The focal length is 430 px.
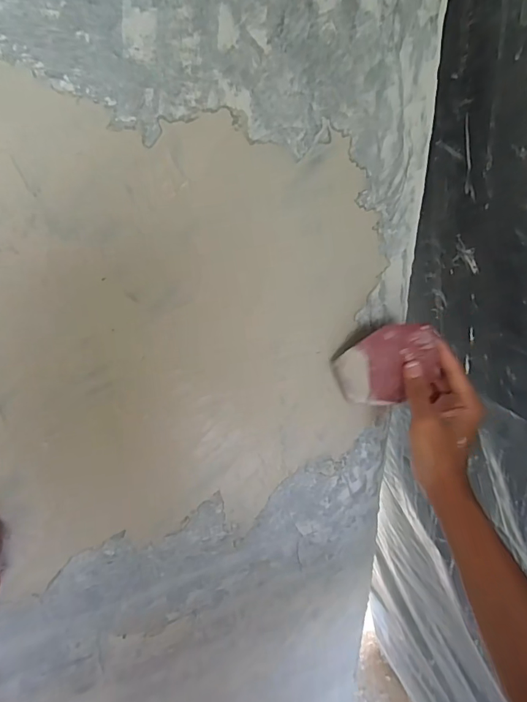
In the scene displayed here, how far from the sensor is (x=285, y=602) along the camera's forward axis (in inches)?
21.62

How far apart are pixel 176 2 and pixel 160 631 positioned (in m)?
0.568

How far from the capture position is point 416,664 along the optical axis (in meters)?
1.131

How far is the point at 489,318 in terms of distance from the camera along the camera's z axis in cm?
45.9

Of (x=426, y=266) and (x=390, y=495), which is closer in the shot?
(x=426, y=266)

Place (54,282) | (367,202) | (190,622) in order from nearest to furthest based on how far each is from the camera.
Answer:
(54,282), (367,202), (190,622)

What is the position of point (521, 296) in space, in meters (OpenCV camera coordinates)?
(0.251, -0.053, 0.417)

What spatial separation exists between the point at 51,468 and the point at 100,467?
0.126 ft

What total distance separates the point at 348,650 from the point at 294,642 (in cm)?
14.8

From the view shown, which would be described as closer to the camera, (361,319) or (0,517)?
(0,517)

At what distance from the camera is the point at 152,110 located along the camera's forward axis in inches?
11.05

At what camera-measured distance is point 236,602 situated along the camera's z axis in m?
0.512

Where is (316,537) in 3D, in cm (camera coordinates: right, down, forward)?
(6.6, 23.1, 53.0)

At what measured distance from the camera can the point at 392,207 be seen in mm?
387

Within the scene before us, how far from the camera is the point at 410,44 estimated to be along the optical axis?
0.335 m

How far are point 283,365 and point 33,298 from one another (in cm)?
21.3

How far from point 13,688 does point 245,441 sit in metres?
0.321

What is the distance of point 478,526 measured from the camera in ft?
1.278

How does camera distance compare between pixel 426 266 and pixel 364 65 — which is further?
pixel 426 266

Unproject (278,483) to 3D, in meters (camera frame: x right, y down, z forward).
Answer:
(0.016, 0.144, 0.465)

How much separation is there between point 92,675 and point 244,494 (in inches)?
9.79

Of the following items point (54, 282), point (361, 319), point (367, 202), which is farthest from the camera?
point (361, 319)

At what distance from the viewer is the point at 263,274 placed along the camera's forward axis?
363 millimetres
